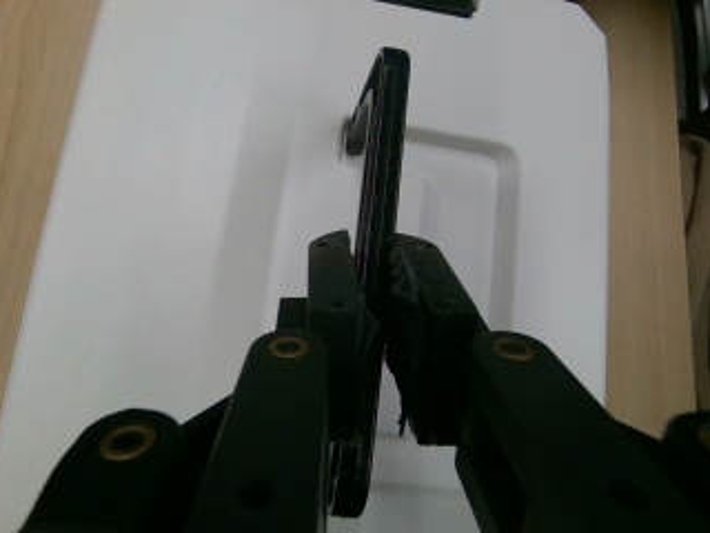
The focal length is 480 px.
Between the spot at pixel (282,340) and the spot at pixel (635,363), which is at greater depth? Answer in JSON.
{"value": "spot at pixel (635,363)"}
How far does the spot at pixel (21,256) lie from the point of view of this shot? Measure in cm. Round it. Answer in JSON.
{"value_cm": 27}
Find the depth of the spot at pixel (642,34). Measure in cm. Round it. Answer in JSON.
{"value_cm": 40}
